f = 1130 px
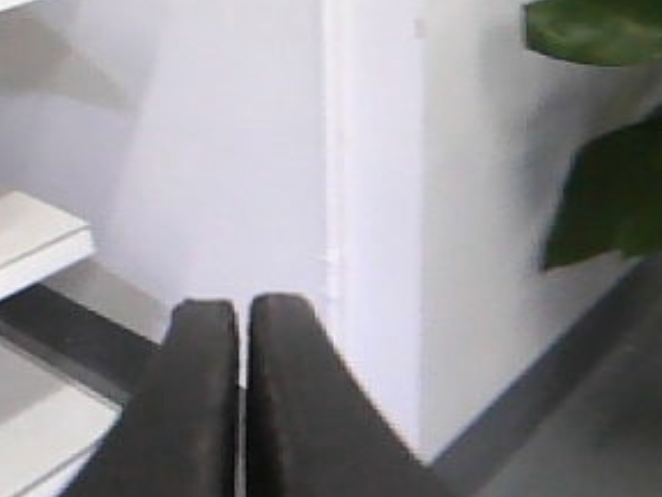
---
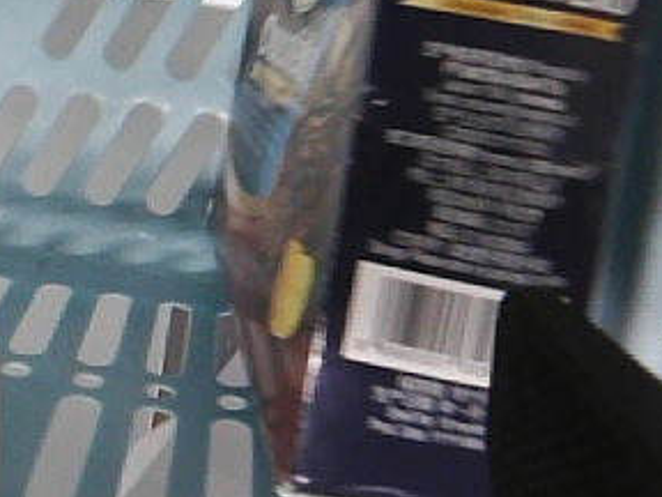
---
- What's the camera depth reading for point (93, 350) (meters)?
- roughly 0.27 m
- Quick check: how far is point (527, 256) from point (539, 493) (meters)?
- roughly 0.07 m
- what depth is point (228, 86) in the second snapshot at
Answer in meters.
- roughly 0.31 m
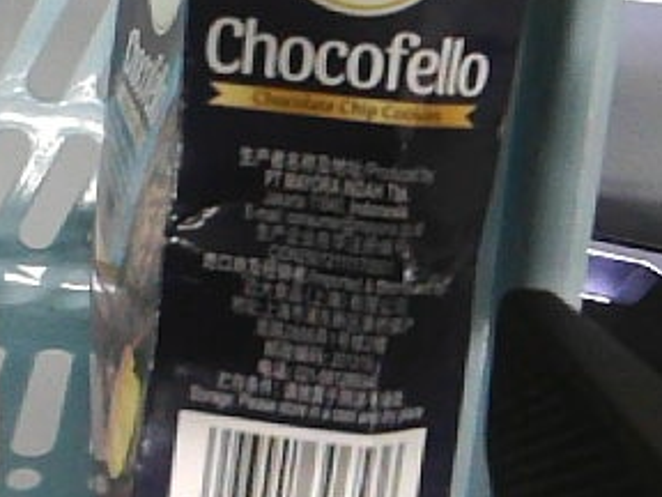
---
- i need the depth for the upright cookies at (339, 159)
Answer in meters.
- roughly 0.13 m
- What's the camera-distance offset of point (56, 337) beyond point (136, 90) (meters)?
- roughly 0.09 m
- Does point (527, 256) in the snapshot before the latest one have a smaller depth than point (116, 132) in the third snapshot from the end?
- yes
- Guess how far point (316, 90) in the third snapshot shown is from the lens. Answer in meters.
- roughly 0.13 m
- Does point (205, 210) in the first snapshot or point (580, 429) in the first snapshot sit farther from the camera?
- point (580, 429) in the first snapshot
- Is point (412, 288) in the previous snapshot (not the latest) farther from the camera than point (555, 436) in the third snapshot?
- yes
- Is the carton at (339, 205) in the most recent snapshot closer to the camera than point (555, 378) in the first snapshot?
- yes
